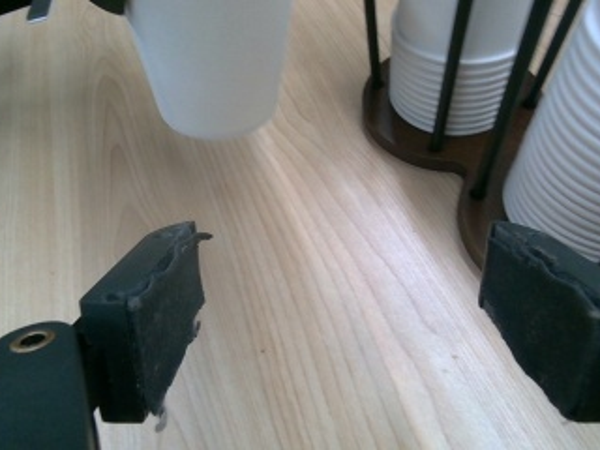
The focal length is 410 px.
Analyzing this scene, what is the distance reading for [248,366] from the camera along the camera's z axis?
7.61 inches

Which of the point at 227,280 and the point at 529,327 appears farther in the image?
the point at 227,280

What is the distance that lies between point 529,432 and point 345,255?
0.110 m

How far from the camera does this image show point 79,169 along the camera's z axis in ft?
0.930

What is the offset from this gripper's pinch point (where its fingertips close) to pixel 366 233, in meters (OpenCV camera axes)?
(0.025, -0.002, 0.109)

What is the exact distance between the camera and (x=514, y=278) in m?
0.084

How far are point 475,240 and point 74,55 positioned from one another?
36.6cm

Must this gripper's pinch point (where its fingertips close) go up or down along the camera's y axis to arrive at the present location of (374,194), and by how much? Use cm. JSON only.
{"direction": "up", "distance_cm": 2.4}

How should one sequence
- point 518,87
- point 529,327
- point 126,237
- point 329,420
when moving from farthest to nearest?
point 126,237 > point 329,420 > point 518,87 > point 529,327

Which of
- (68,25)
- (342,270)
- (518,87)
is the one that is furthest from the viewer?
(68,25)

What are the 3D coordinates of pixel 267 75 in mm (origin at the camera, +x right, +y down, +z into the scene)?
(-13, -59, 161)

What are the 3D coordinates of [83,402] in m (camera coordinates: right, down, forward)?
(-0.027, 0.022, 0.052)

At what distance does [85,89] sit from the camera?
333 millimetres

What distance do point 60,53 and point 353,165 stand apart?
0.982 ft

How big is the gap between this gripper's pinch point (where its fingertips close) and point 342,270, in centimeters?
10.2

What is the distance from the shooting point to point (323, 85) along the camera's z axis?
291 mm

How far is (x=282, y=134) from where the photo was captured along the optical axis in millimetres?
271

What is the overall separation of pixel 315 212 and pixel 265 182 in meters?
0.040

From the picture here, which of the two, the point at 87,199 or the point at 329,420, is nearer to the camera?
the point at 329,420

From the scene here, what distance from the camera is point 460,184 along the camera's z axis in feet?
0.749

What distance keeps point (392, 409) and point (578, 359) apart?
122 mm

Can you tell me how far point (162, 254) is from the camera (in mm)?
78

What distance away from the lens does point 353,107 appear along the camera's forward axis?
0.274 metres

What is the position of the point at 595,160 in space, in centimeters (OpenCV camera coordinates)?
(10.1, -2.2, 13.6)

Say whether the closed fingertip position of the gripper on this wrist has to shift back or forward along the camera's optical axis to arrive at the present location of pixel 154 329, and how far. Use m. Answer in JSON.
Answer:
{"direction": "back", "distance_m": 0.043}

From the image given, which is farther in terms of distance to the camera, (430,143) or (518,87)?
(430,143)
